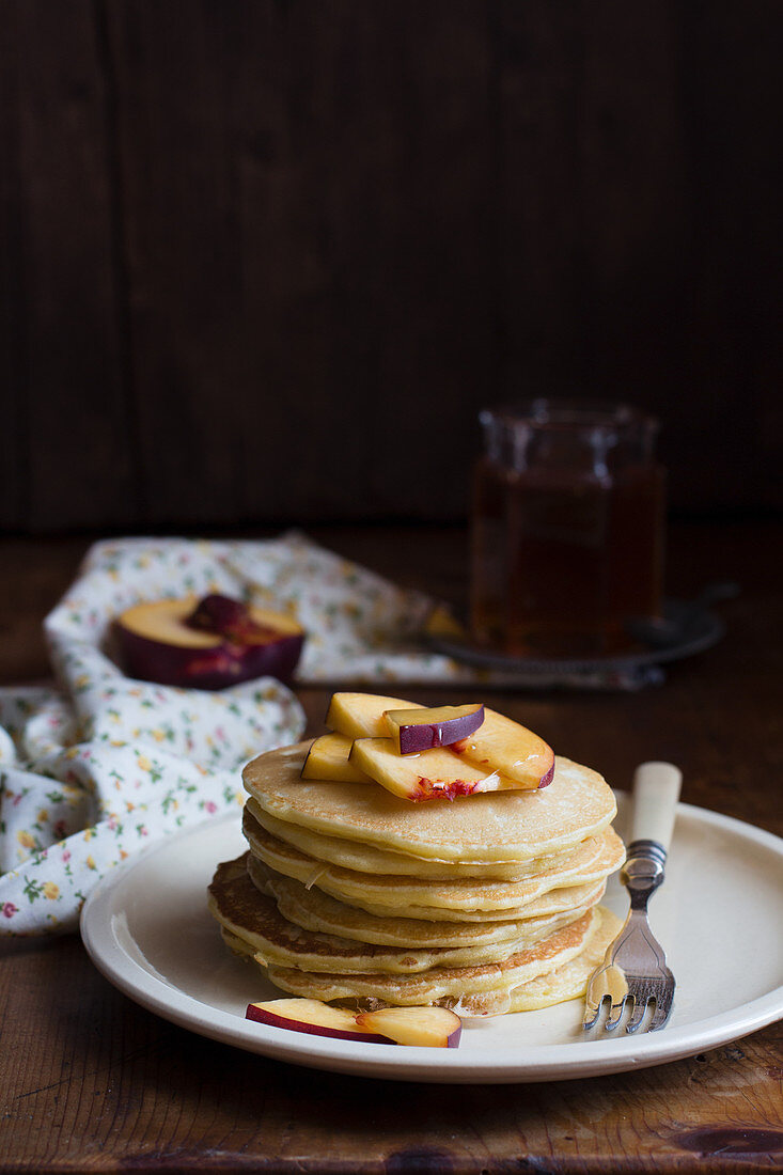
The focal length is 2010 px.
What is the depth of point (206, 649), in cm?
85.4
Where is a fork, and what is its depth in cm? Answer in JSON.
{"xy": [636, 937], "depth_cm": 53.4}
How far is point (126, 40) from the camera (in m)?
1.19
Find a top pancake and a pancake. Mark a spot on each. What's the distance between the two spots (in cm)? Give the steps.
Top pancake: at (436, 817), depth ~ 50.4 cm
Pancake: at (533, 987), depth ~ 50.9 cm
Gap across the image ~ 5.0 cm
Depth gap = 50.9 - 50.4 = 0.5 cm
Straight-line distance = sqrt(gap across the image**2 + depth gap**2) = sqrt(5.0**2 + 0.5**2) = 5.0 cm
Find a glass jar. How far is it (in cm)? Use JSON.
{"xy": [567, 529], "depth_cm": 88.4}
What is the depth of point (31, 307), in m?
1.24
